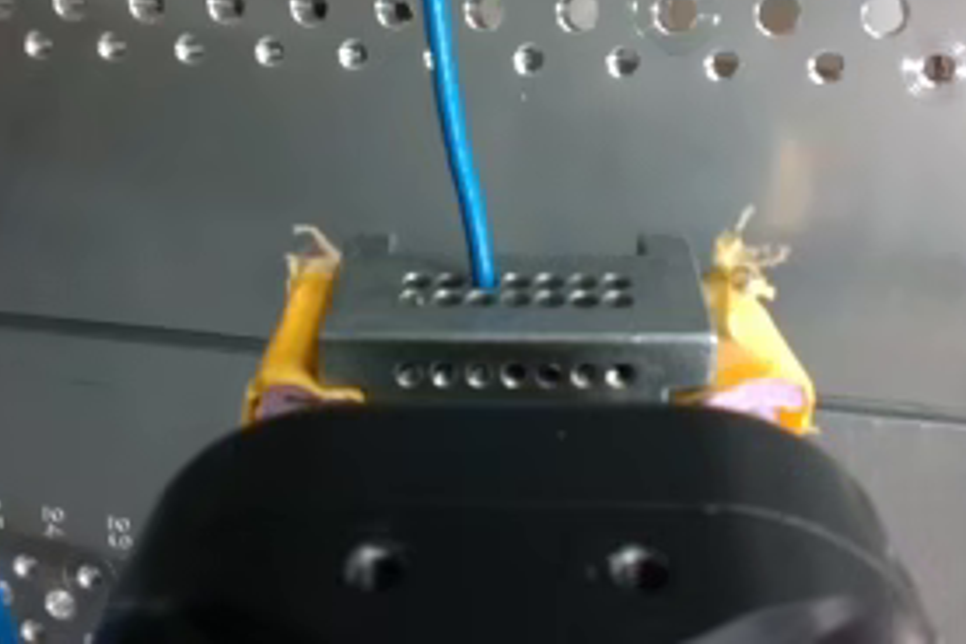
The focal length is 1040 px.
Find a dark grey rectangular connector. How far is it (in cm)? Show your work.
Pixel: (589, 330)
Edge pixels: (327, 320), (708, 320)
Apparent size = 708 - 327 = 381 px
Actual size ≈ 4.2 cm
Depth = focal length * actual size / apparent size = 1040 * 4.2 / 381 = 11.5 cm
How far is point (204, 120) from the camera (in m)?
0.243
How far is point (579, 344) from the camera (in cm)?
11.2
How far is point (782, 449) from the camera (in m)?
0.083
